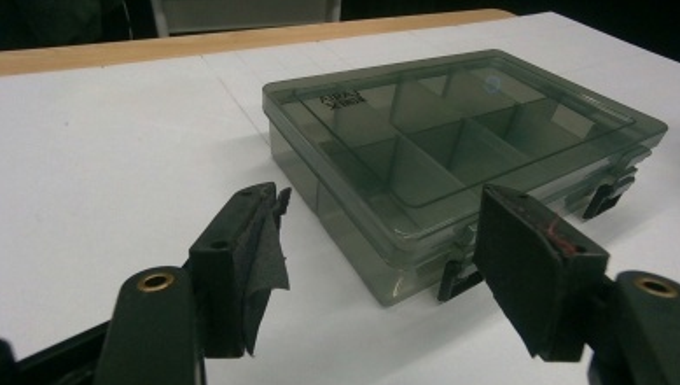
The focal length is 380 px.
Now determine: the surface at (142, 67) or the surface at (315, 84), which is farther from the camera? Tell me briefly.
Farther: the surface at (142, 67)
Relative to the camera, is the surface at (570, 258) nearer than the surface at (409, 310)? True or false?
True.
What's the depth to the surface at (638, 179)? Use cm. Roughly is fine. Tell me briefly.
Somewhere near 27 cm.
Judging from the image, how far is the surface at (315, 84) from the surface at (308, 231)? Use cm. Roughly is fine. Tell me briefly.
roughly 9 cm
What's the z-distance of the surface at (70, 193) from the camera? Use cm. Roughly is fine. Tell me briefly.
I'd say 20 cm.
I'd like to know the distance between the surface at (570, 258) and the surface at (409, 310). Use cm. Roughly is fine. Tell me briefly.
The distance is about 11 cm.
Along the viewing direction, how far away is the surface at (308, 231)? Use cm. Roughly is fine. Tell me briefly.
I'd say 20 cm.
